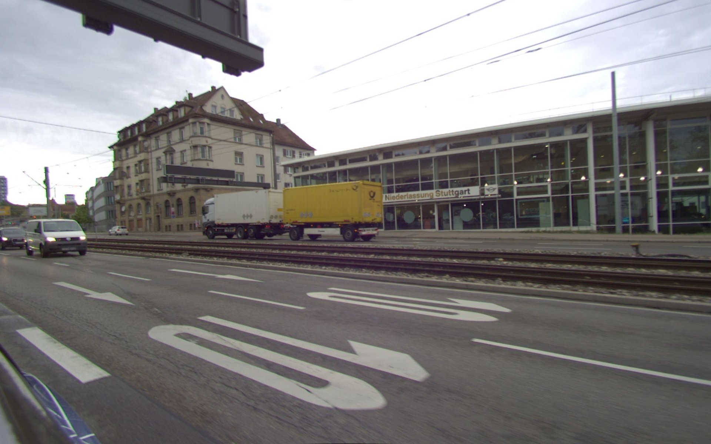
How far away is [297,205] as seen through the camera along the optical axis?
27.4 m

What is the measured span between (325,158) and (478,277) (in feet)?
101

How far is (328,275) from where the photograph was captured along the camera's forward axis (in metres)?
10.6

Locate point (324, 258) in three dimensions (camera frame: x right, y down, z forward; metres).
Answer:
(-0.96, 1.42, 14.18)

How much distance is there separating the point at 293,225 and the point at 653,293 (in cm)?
2301

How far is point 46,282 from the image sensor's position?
10.8 metres

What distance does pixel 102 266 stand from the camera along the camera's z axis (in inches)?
587

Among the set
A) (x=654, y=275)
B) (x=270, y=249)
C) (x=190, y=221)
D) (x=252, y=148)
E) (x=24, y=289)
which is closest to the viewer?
(x=654, y=275)

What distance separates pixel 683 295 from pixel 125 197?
76367 mm

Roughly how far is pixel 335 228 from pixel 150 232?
47638mm

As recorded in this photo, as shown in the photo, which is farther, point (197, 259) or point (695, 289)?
point (197, 259)

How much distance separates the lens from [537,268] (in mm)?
10248

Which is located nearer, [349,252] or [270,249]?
[349,252]

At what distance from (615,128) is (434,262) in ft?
69.4

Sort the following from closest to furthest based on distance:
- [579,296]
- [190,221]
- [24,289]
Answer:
[579,296], [24,289], [190,221]

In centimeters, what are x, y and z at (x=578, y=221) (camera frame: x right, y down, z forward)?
(1732, 3, 2805)

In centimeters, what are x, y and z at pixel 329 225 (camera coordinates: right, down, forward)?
(-143, 30, 2587)

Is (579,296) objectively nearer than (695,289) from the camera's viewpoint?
Yes

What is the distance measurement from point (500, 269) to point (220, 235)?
2804 centimetres

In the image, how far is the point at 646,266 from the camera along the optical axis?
995 centimetres

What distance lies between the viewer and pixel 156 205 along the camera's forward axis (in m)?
59.9

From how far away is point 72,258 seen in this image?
20.1m

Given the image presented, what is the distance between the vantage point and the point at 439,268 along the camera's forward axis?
10851 mm
